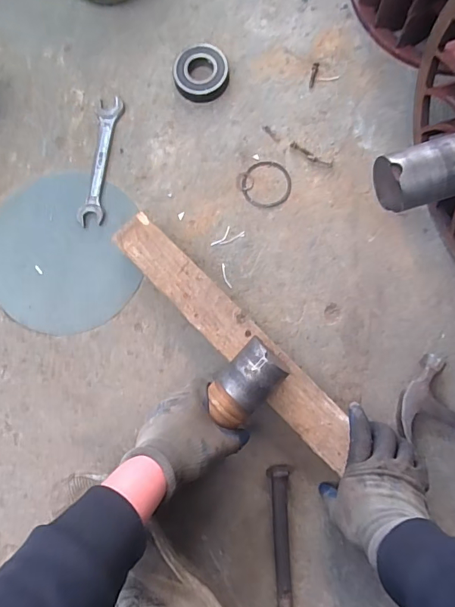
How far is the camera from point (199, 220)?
65.0 cm

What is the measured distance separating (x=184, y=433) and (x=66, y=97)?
57.4 cm

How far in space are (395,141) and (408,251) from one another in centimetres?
17.2

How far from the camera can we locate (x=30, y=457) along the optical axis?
1.989 ft

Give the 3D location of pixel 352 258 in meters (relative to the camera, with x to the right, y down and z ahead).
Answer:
(0.187, -0.067, 0.627)

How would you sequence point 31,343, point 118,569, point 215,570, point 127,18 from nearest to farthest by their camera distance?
1. point 118,569
2. point 215,570
3. point 31,343
4. point 127,18

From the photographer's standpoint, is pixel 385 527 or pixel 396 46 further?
pixel 396 46

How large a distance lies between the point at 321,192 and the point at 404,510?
0.441 metres

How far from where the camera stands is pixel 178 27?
701 mm

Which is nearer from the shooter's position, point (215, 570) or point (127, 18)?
point (215, 570)

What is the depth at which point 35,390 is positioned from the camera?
61.9 centimetres

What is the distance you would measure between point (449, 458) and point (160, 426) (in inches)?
15.86

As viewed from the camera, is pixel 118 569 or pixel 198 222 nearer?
pixel 118 569

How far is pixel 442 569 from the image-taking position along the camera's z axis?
355mm

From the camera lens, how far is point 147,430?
0.479m

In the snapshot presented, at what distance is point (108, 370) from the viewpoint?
0.618 meters

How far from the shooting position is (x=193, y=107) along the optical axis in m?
0.675

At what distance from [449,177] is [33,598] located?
20.48 inches

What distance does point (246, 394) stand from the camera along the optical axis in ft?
1.638

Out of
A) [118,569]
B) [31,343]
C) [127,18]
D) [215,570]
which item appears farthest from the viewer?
[127,18]

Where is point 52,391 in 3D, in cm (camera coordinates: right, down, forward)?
(-25.7, 12.9, 61.7)

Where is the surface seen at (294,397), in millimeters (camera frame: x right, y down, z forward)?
(88, 123, 552)

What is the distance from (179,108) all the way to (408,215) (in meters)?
0.396
